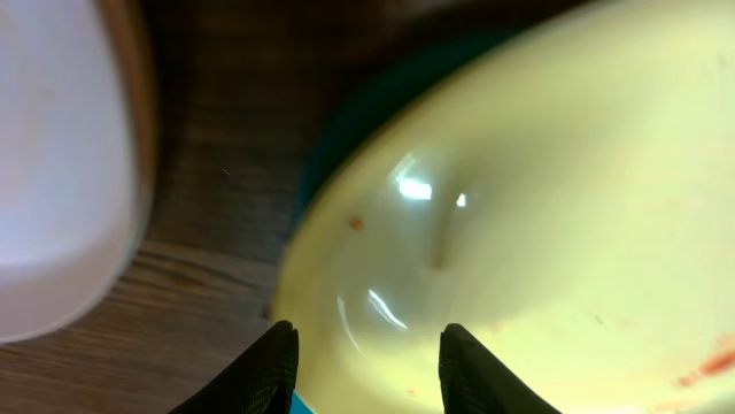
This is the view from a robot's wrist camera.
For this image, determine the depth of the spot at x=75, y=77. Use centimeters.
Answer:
9.7 cm
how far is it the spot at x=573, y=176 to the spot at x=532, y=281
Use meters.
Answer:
0.036 m
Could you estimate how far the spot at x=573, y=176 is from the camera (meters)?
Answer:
0.098 m
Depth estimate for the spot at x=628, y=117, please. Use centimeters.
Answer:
8.9 cm
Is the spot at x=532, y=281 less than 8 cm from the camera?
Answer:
no
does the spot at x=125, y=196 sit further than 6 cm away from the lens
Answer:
yes
